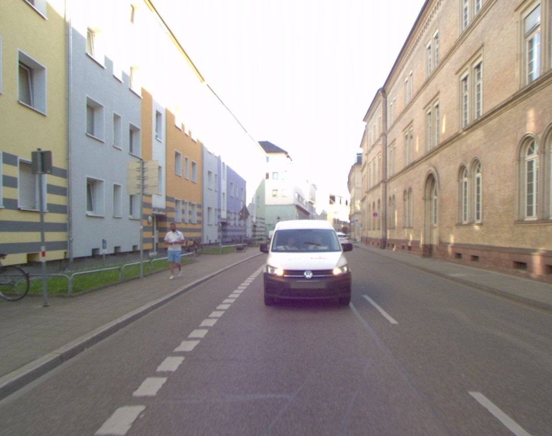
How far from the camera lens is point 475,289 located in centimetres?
1163

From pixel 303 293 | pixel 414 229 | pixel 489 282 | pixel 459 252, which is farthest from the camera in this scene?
pixel 414 229

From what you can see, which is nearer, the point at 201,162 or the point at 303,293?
the point at 303,293

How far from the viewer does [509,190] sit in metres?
13.9

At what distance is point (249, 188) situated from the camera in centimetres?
4564

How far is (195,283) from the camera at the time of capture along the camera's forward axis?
12.2 m

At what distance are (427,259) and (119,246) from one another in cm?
1601

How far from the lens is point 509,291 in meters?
10.8

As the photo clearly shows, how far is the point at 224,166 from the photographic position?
35.8 metres

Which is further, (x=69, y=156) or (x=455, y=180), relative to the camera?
(x=455, y=180)

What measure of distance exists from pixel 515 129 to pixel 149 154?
49.7 ft

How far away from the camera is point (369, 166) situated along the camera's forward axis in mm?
44167

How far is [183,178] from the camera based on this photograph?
80.9 feet

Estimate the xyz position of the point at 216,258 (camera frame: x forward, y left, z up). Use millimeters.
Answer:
(21574, 3145, -2219)

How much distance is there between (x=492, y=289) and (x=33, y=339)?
36.2ft

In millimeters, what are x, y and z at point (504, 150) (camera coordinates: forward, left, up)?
(14266, -8007, 2337)

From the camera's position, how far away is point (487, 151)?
15677mm

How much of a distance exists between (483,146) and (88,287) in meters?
14.8

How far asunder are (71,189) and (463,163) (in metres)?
15.7

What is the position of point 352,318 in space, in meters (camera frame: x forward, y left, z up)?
(7.56, -1.46, -1.89)

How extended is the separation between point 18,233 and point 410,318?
32.0 ft

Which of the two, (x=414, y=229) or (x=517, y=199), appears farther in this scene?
(x=414, y=229)

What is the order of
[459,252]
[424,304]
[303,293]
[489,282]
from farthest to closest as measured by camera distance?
[459,252], [489,282], [424,304], [303,293]
